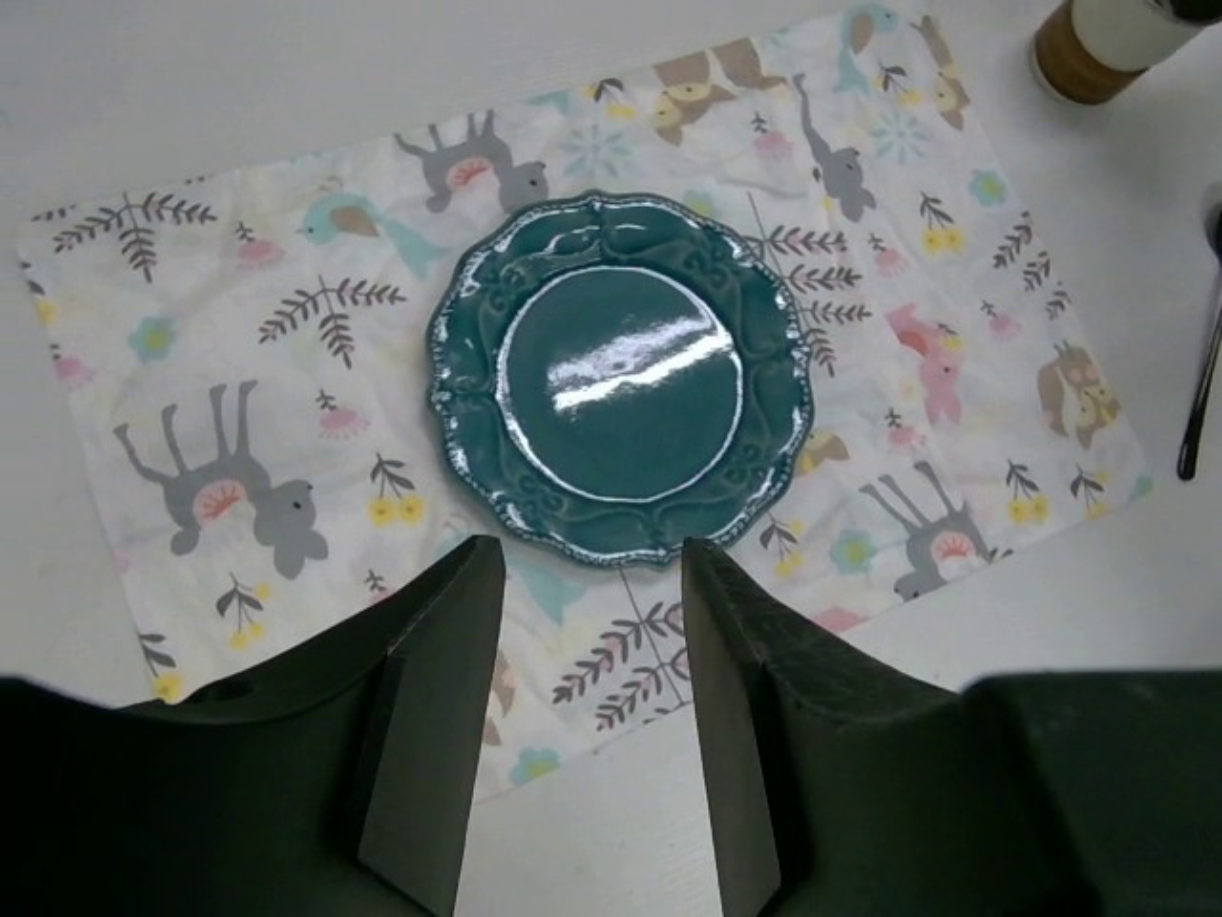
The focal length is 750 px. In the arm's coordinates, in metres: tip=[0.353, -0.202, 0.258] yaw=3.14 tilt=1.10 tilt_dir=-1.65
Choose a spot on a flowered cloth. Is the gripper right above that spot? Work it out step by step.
Flowered cloth: pixel (235, 316)
Where the gripper would land: (534, 597)
Gap right in the picture ≈ -0.156 m
Gap up in the picture ≈ 0.143 m
Picture right, in the arm's axes = (cos(yaw), sin(yaw)) = (cos(3.14), sin(3.14)) = (-1.000, 0.002)
Picture up, in the arm's axes = (-sin(yaw), cos(yaw)) = (-0.002, -1.000)
Move = gap right × picture right + gap up × picture up = -0.156 × (-1.000, 0.002) + 0.143 × (-0.002, -1.000) = (0.156, -0.143) m
New position = tip + move = (0.353, -0.202) + (0.156, -0.143) = (0.509, -0.345) m
Length of the move = √(0.156² + (-0.143)²) = 0.212 m
Lined up (within 0.02 m)? 0.212 ≥ 0.02, so no
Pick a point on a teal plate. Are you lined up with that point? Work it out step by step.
Teal plate: pixel (621, 402)
Where the gripper would land: (534, 597)
Gap right in the picture ≈ 0.045 m
Gap up in the picture ≈ 0.103 m
Picture right, in the arm's axes = (cos(yaw), sin(yaw)) = (cos(3.14), sin(3.14)) = (-1.000, 0.002)
Picture up, in the arm's axes = (-sin(yaw), cos(yaw)) = (-0.002, -1.000)
Move = gap right × picture right + gap up × picture up = 0.045 × (-1.000, 0.002) + 0.103 × (-0.002, -1.000) = (-0.045, -0.103) m
New position = tip + move = (0.353, -0.202) + (-0.045, -0.103) = (0.308, -0.305) m
Length of the move = √((-0.045)² + (-0.103)²) = 0.112 m
Lined up (within 0.02 m)? 0.112 ≥ 0.02, so no
